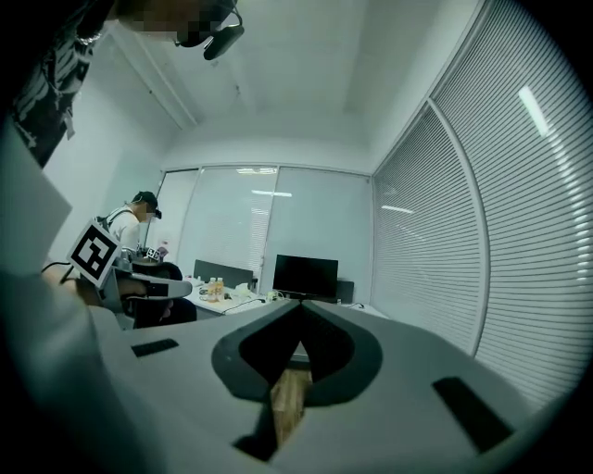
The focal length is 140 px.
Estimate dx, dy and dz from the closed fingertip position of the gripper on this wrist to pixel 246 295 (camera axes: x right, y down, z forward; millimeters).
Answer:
(-507, 550, 1122)

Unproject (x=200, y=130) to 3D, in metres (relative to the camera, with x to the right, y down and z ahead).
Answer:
(-2.001, -2.076, 2.089)

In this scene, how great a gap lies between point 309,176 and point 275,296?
1474 millimetres

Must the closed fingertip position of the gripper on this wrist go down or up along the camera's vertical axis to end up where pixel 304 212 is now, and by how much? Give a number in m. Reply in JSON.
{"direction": "up", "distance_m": 0.299}

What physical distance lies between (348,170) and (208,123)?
9.660 feet

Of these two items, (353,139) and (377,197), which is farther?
(353,139)

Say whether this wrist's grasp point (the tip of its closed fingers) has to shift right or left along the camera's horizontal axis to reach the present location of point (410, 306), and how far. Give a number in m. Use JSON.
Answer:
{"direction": "right", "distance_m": 0.824}

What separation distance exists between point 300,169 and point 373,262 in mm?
1462

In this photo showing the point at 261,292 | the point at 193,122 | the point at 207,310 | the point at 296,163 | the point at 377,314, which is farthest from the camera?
the point at 193,122

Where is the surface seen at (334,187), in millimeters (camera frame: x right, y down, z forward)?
(432, -574, 1667)

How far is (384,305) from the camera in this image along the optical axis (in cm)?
113.1

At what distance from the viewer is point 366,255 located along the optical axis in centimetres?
149.1

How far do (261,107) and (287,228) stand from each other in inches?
96.09

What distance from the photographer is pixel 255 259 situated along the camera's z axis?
1.528 metres

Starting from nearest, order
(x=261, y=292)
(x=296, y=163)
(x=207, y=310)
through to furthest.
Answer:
(x=207, y=310), (x=261, y=292), (x=296, y=163)

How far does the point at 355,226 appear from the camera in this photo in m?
1.560

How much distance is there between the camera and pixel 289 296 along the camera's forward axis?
1.381 meters

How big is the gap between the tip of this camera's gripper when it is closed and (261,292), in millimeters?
1540

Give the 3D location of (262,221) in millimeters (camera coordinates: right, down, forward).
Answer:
(-436, -138, 1618)

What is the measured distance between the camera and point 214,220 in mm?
1663

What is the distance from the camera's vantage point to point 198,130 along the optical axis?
2.105m

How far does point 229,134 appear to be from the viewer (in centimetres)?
197.3

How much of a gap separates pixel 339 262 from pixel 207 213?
1818 millimetres

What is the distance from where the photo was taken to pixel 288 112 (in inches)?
78.03

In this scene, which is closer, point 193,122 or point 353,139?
point 353,139

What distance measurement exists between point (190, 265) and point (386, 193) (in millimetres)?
2547

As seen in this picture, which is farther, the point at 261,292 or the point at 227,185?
the point at 227,185
